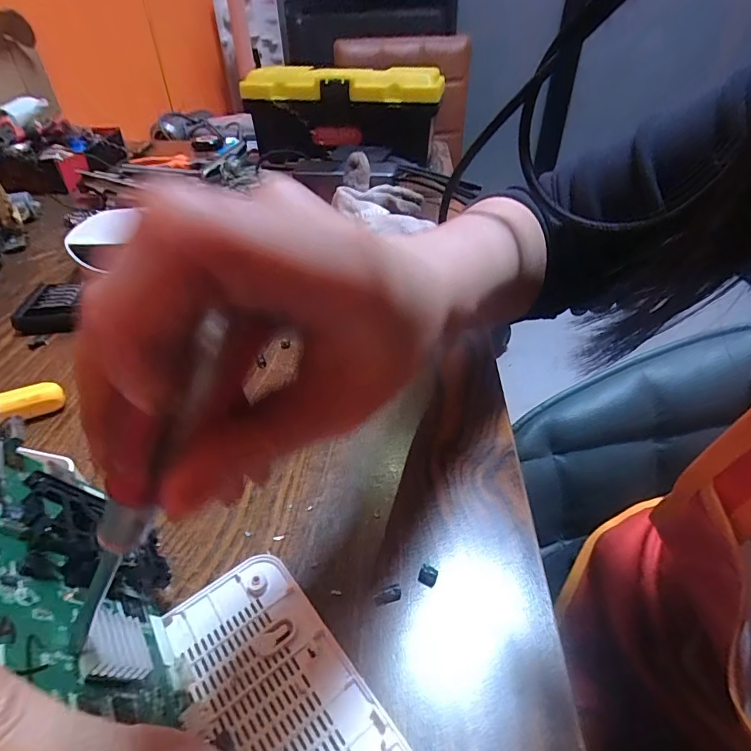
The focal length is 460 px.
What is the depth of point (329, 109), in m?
0.650
